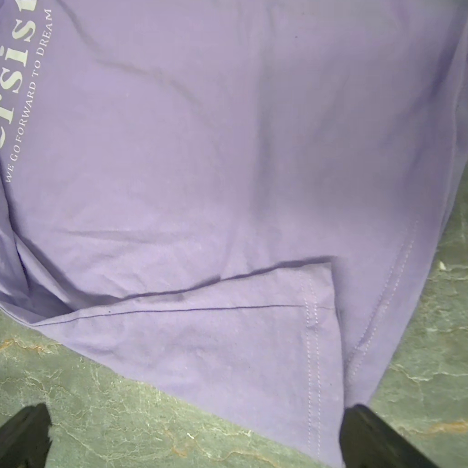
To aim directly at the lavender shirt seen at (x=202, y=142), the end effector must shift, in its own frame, up.
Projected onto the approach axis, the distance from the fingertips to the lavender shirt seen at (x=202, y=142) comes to 7.9 inches.
